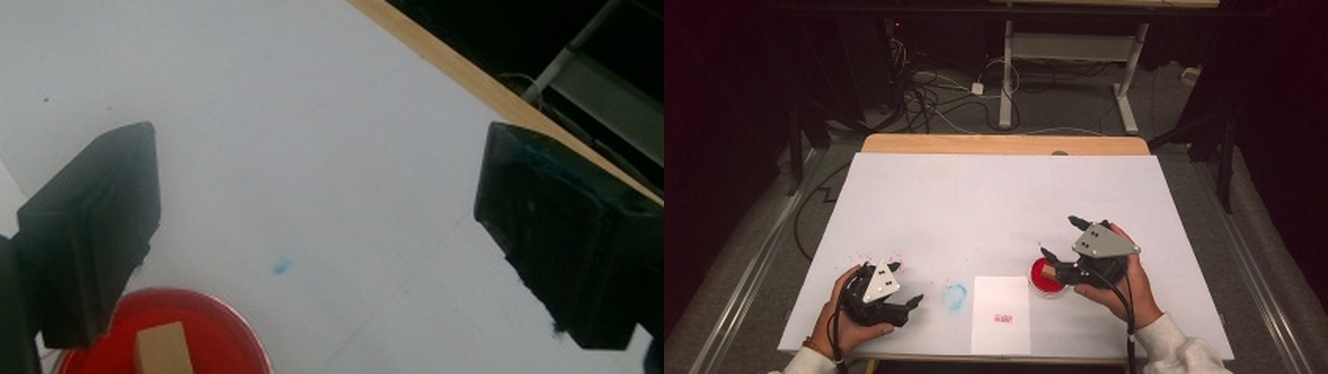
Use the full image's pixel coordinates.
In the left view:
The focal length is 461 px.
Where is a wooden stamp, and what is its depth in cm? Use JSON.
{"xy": [161, 358], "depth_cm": 14.3}
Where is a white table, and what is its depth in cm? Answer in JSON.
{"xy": [258, 96], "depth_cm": 31.0}
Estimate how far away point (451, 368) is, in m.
0.214
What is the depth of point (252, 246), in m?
0.227
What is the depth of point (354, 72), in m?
0.367
